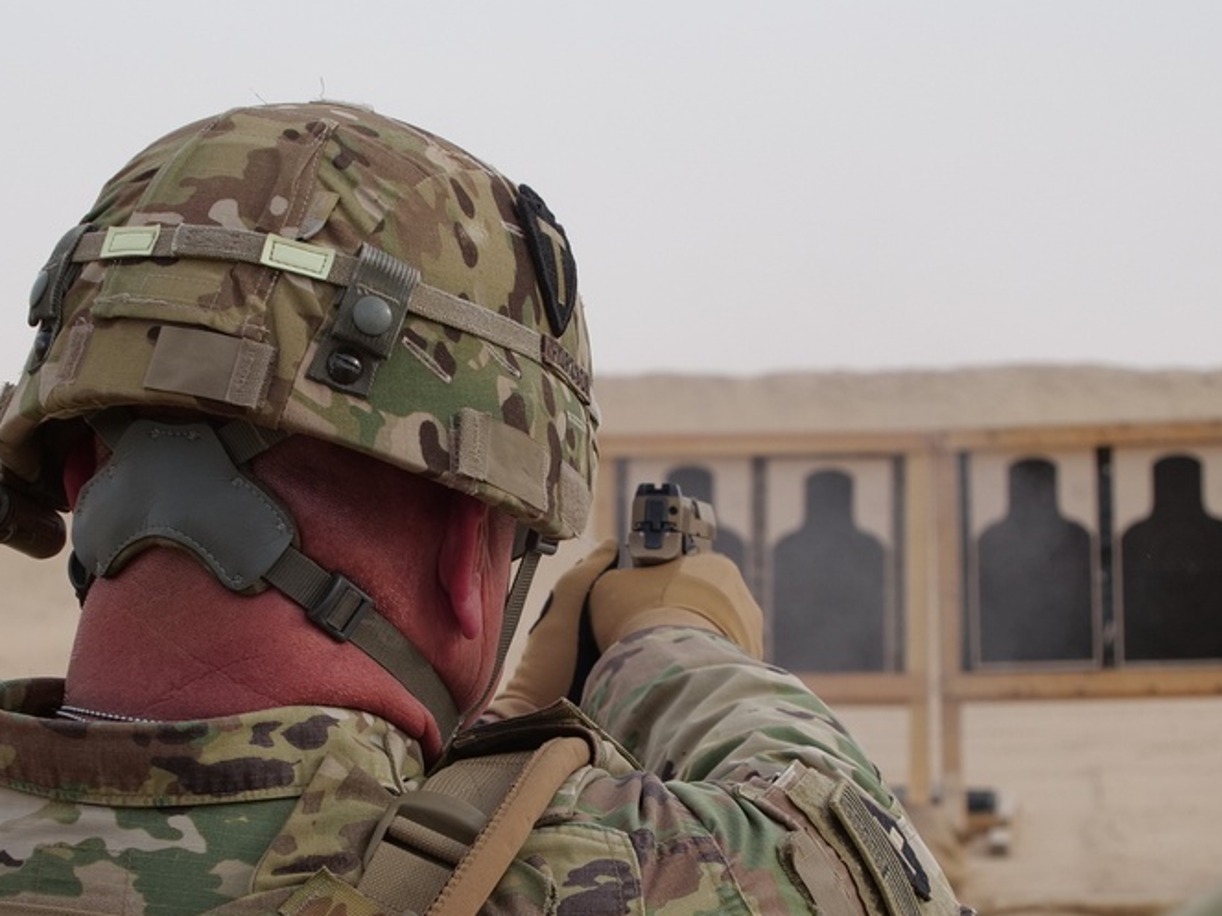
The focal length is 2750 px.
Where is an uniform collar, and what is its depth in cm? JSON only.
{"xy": [172, 749], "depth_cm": 106.1}
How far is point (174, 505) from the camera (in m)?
1.12
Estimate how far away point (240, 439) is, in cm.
113.8
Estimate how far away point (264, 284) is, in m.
1.16
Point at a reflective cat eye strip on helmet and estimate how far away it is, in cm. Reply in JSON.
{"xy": [325, 273], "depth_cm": 116.2}
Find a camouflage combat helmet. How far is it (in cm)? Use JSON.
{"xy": [293, 341], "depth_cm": 114.2}
